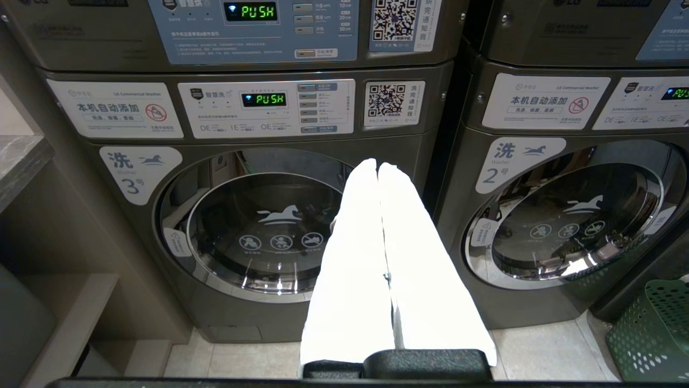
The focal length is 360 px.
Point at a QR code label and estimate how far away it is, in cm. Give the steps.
Pixel: (393, 97)
Endpoints: (366, 103), (421, 103)
Size in pixels = 421 - 366 = 55 px
True size ~ 9.8 cm
Distance = focal length * true size / size in pixels = 360 * 9.8 / 55 = 64.1 cm
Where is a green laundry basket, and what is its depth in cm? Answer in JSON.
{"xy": [647, 337], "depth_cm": 105.0}
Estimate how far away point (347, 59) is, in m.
0.54
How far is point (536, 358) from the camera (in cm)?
122.4
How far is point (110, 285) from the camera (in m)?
0.91
